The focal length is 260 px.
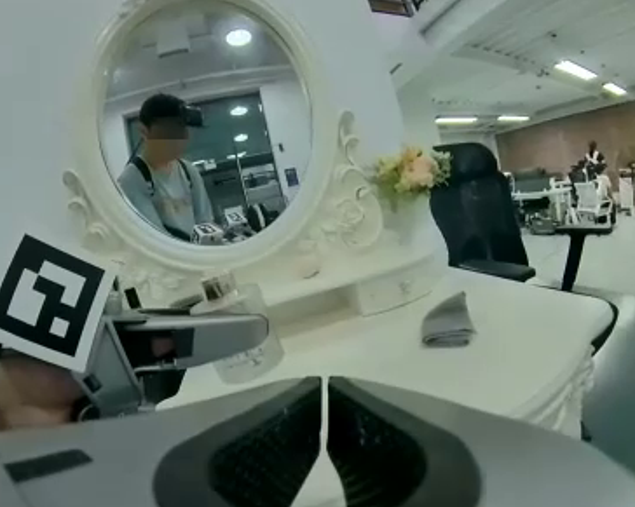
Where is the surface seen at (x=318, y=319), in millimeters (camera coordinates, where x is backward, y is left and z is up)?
(-528, -2, -135)

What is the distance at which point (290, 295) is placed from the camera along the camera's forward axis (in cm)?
43.5

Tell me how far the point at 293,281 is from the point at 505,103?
208.31 inches

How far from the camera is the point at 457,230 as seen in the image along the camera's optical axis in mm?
1027

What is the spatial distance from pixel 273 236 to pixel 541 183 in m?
5.239

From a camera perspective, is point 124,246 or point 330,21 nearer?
point 124,246

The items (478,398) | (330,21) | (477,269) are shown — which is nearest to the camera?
(478,398)

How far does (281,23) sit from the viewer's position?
1.526 feet

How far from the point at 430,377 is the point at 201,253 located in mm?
436

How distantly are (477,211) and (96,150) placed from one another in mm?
1278

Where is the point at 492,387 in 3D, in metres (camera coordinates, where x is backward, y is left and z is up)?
(-0.234, -0.186, -0.145)

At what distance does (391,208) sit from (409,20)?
2.874 m

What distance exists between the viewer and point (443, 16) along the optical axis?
6.034 feet

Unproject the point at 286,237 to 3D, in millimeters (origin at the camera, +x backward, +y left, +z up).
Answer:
(-525, 61, 31)

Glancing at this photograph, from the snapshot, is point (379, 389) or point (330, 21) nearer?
point (379, 389)

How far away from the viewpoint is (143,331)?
0.150 m

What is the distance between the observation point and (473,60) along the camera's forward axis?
7.689 ft

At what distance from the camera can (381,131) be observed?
58.1 cm

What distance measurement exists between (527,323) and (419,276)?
215 mm

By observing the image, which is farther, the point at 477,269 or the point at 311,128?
the point at 477,269

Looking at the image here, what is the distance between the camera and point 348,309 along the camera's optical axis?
54.3 centimetres

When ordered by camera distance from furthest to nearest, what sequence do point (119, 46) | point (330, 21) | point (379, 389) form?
1. point (330, 21)
2. point (119, 46)
3. point (379, 389)

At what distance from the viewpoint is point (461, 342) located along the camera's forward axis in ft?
1.049
